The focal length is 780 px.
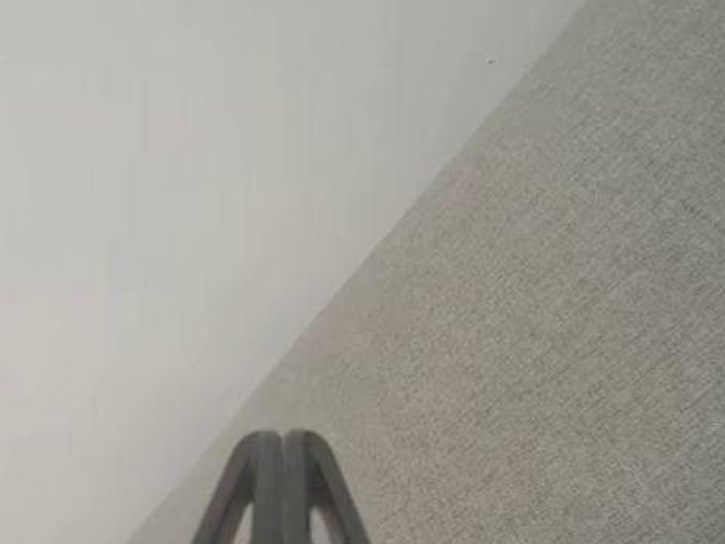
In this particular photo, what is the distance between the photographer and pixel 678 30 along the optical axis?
312mm

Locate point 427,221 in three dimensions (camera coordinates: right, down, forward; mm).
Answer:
(31, -23, 389)

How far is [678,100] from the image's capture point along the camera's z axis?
287 millimetres

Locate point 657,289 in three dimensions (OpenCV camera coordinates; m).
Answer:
(0.085, 0.006, 0.239)

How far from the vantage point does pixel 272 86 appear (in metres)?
0.546

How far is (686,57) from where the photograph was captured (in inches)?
11.74

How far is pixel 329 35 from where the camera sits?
0.544 meters

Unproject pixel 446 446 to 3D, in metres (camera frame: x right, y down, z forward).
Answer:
(0.029, 0.061, 0.273)

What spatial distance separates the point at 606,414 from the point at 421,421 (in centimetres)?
8.3

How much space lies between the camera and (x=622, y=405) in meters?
0.224

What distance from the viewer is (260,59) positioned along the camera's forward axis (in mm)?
537

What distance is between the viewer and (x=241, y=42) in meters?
0.530

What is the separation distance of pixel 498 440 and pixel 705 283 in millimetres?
77

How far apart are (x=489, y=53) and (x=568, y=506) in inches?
16.56

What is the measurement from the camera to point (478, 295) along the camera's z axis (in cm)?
31.2

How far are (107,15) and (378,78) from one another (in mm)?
189
